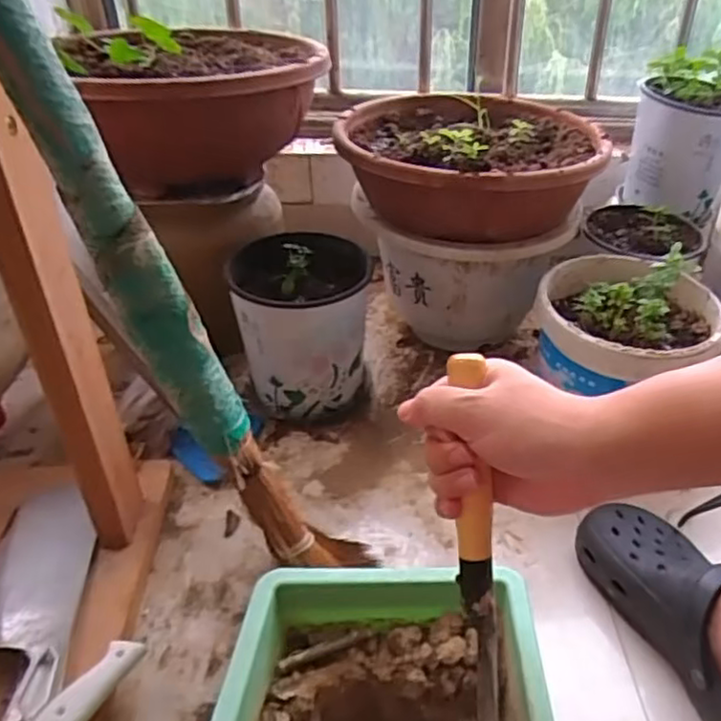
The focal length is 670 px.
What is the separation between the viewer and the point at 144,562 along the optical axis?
0.659 meters

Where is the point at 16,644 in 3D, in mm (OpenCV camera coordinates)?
(-260, 221, 594)

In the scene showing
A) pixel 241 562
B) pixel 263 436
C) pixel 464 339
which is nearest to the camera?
pixel 241 562

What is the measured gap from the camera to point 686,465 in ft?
1.066

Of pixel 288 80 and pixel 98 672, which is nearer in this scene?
pixel 98 672

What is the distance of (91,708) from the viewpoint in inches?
21.10

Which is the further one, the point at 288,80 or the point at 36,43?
the point at 288,80

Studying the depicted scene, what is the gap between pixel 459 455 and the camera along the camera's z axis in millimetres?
372

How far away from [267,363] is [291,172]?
39.9 cm

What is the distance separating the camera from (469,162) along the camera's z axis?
771 mm

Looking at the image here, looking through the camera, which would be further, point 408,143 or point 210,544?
point 408,143

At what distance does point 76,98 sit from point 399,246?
453mm

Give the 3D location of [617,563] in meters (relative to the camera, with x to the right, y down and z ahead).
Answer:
(0.235, 0.182, 0.578)

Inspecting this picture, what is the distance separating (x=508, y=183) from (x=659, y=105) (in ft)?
1.075

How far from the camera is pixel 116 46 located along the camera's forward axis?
82.6 centimetres

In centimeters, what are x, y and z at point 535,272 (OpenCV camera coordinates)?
(22.9, -11.5, 81.7)

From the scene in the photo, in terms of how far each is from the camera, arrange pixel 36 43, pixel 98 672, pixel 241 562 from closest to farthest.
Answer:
pixel 36 43, pixel 98 672, pixel 241 562

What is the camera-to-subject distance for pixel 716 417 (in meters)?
0.316

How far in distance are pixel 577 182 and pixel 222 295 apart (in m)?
0.444

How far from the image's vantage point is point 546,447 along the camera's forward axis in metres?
0.341

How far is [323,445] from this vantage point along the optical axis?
0.792 m

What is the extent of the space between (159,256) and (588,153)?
56.5 centimetres

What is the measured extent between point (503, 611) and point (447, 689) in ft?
0.203
